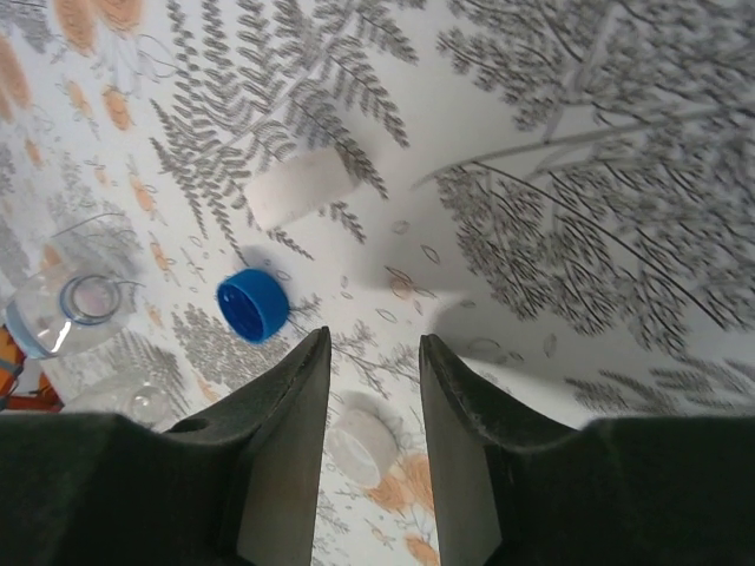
<question>Suppose the picture is drawn on a screen starting at its bottom row. Which shows up first, the blue cap at column 253, row 305 or the white cap at column 363, row 445?</question>
<answer>the white cap</answer>
<question>Which way, left or right, would I slide the gripper in a photo edit to move it away from the blue cap at column 253, row 305?</question>
<answer>right</answer>
